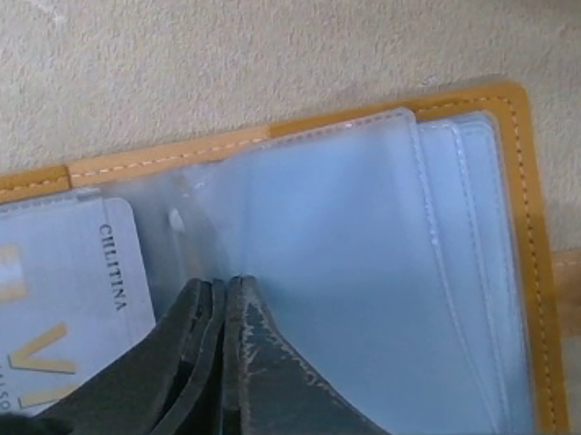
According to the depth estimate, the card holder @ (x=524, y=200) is 0.164 m from the camera.
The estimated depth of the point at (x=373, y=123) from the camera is 0.151 m.
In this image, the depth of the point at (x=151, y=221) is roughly 0.147 m.
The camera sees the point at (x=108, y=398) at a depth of 0.082 m.
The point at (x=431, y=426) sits 0.159 m from the camera.
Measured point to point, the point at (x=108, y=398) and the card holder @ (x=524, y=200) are 0.113 m apart.
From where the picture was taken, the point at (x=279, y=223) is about 0.147 m away.
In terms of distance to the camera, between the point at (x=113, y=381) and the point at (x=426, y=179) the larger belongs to the point at (x=426, y=179).
